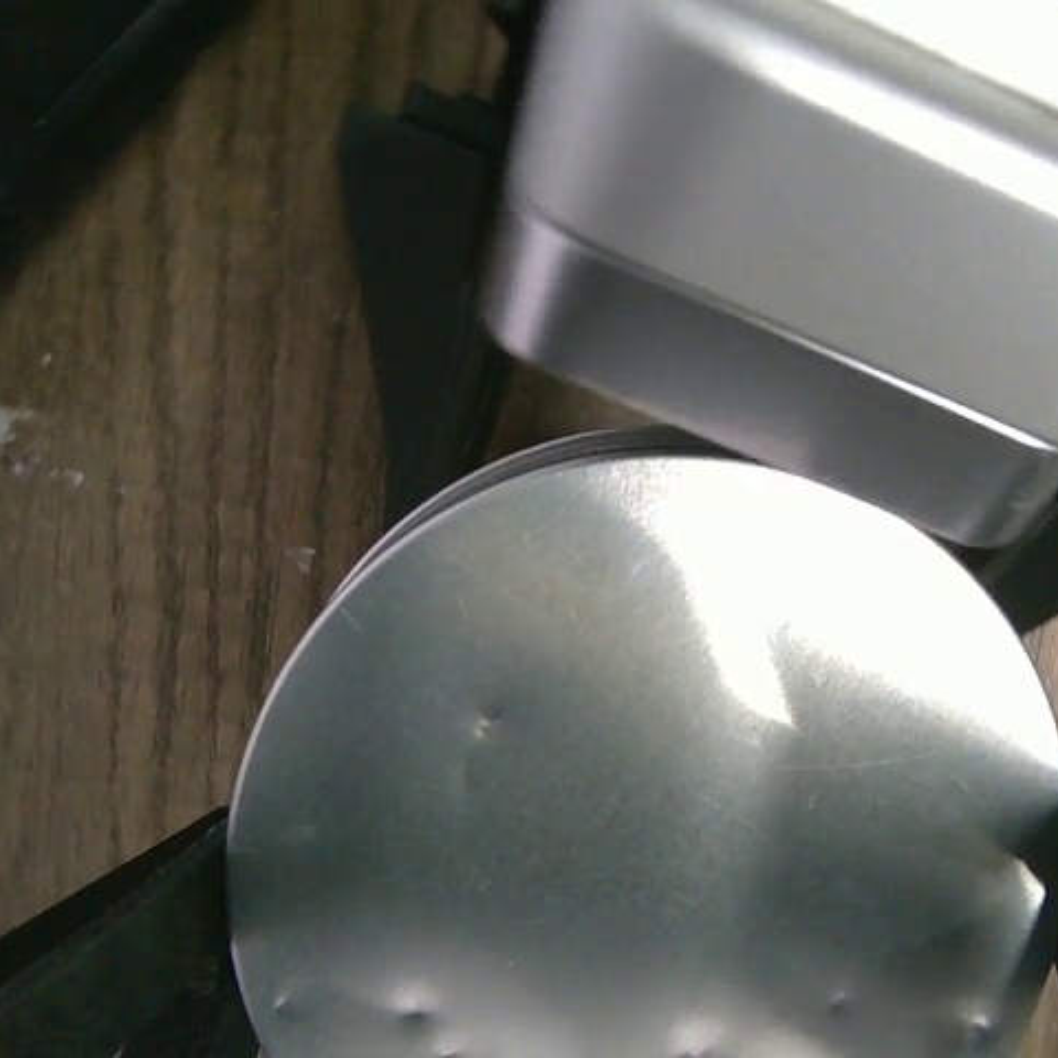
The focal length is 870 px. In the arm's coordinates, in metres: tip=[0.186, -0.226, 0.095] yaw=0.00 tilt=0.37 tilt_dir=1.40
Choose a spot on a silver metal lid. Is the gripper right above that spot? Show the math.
Silver metal lid: pixel (662, 754)
Going straight down, the gripper lands at: (664, 851)
Error right in the picture: about -0.001 m
Error up in the picture: about 0.015 m
Picture right, in the arm's axes = (cos(yaw), sin(yaw)) = (cos(0.00), sin(0.00)) = (1.000, 0.000)
Picture up, in the arm's axes = (-sin(yaw), cos(yaw)) = (0.000, 1.000)
Move = error right * picture right + error up * picture up = -0.001 * (1.000, 0.000) + 0.015 * (0.000, 1.000) = (-0.001, 0.015) m
New position = tip + move = (0.186, -0.226) + (-0.001, 0.015) = (0.185, -0.211) m
Length of the move = sqrt((-0.001)^2 + 0.015^2) = 0.015 m
Lined up (within 0.02 m)? 0.015 < 0.02, so yes
